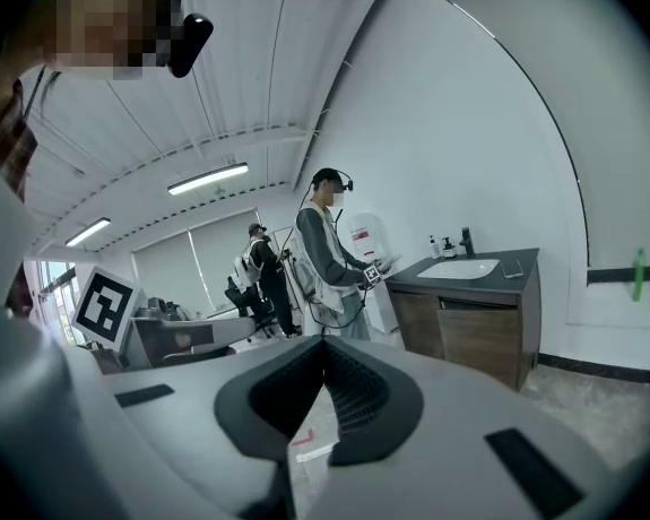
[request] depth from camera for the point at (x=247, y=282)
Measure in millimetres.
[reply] In camera coordinates, the point at (x=247, y=282) has a depth of 2407 mm.
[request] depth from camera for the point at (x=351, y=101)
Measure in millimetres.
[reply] In camera coordinates, the point at (x=351, y=101) has a depth of 1348 mm.
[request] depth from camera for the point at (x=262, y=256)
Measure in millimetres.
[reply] In camera coordinates, the point at (x=262, y=256) has a depth of 2269 mm.
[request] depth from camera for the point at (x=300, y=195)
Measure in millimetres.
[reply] In camera coordinates, the point at (x=300, y=195) has a depth of 4028 mm.
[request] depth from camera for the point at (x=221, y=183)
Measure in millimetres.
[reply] In camera coordinates, the point at (x=221, y=183) has a depth of 2934 mm.
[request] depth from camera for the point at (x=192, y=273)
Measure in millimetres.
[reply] In camera coordinates, the point at (x=192, y=273) has a depth of 3496 mm.
